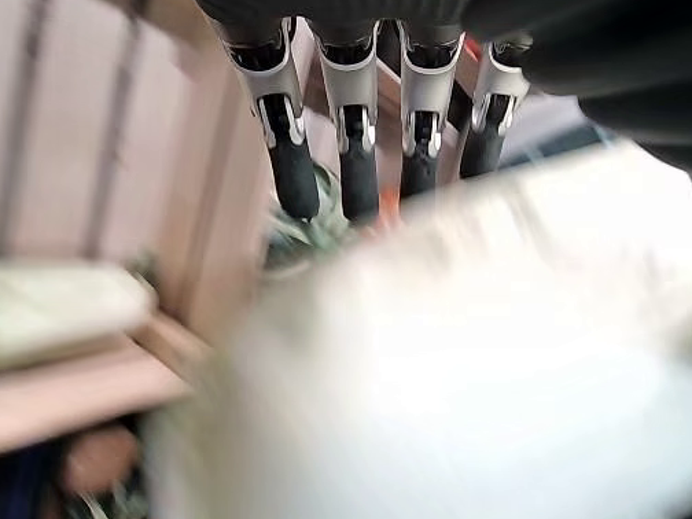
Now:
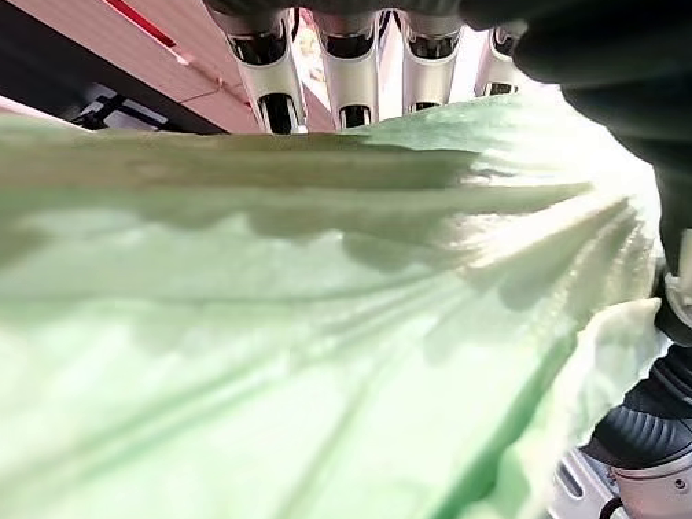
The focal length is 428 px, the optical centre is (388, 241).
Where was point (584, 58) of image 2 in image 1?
on the gripper
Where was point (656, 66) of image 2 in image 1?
on the gripper
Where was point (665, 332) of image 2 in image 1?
on the gripper
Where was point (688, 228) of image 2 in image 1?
on the gripper
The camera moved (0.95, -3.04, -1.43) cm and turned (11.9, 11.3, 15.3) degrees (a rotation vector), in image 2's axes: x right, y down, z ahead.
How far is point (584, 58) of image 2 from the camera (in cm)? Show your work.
Match in image 1: it moves with the camera, so can't triangulate
Estimated depth ~ 5.4 cm
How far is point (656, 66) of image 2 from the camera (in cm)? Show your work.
Match in image 1: it moves with the camera, so can't triangulate
Estimated depth ~ 4.9 cm
